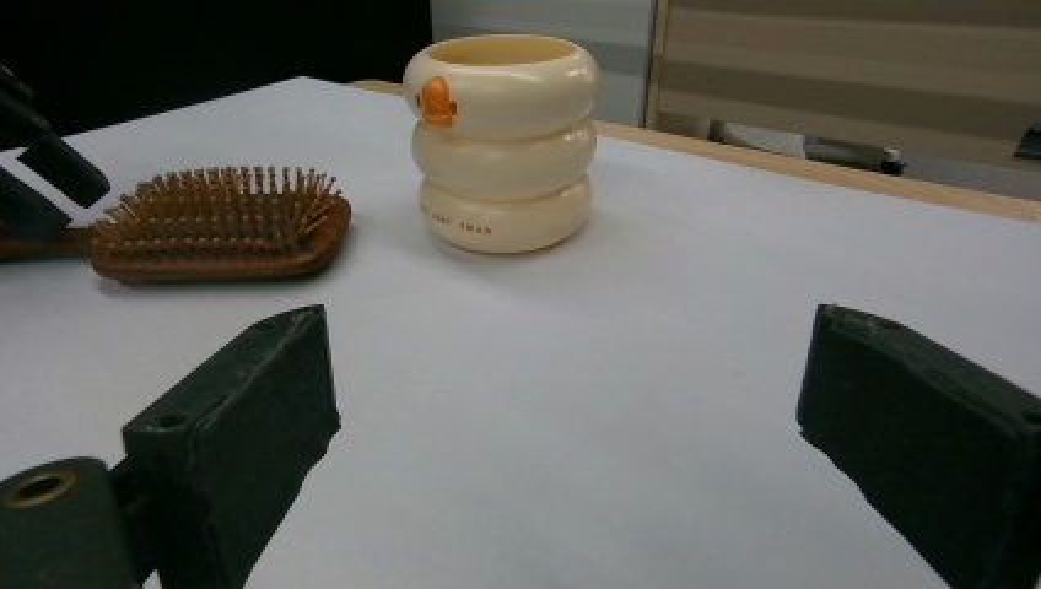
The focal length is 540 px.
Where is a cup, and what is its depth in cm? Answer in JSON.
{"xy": [499, 89], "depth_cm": 24.4}
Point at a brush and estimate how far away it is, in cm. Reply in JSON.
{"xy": [219, 224], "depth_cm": 28.2}
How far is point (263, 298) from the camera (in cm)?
27.0
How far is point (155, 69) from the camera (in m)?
1.24
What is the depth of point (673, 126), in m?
1.58
